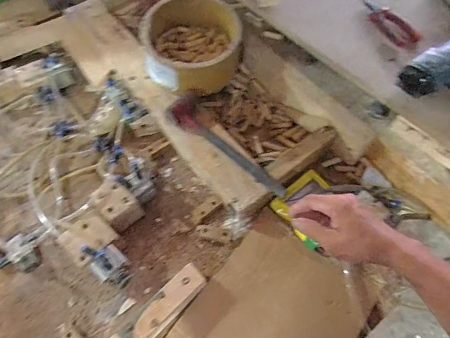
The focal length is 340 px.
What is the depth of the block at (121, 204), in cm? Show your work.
Edges: (100, 185), (132, 224)
True span across the view ≈ 10.4 cm
Span in pixels = √((132 - 100)² + (224 - 185)²) = 50 px
Distance = focal length · true span / span in pixels = 340 · 10.4 / 50 = 70.7 cm
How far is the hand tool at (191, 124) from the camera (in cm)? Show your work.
Edges: (179, 97), (280, 197)
True span across the view ≈ 29.7 cm
Span in pixels = √((280 - 179)² + (197 - 97)²) = 142 px
Distance = focal length · true span / span in pixels = 340 · 29.7 / 142 = 71.1 cm
